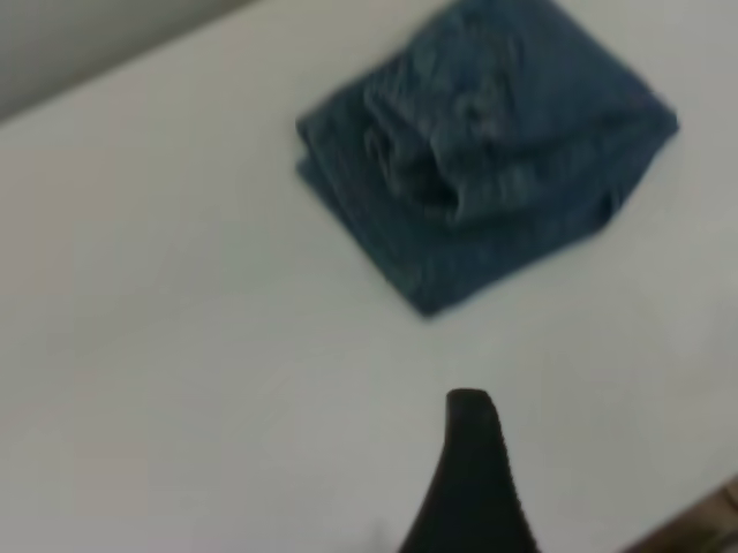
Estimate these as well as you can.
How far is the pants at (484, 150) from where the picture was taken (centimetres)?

Looks like 57.0 centimetres.

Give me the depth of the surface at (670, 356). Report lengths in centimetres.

55.2 centimetres from the camera.

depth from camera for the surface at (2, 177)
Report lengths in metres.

It's 0.618 metres away.

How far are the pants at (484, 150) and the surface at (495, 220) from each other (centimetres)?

My estimate is 5.7 centimetres.

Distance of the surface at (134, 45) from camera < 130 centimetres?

yes

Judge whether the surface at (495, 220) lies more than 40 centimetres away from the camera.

yes

